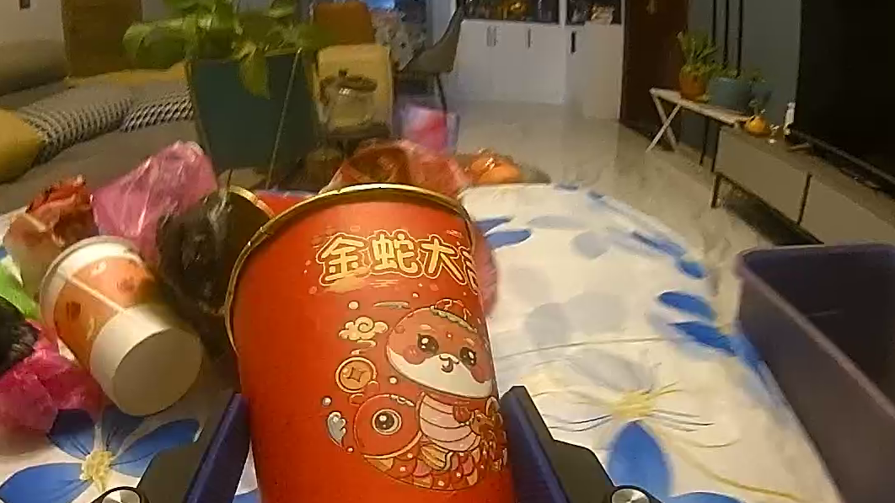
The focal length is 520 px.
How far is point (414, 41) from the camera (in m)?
3.455
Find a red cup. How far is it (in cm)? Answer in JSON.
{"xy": [355, 311], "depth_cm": 10.5}
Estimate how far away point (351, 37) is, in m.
2.931
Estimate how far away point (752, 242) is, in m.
1.697
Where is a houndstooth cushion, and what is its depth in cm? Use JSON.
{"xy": [83, 113], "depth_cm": 182.2}
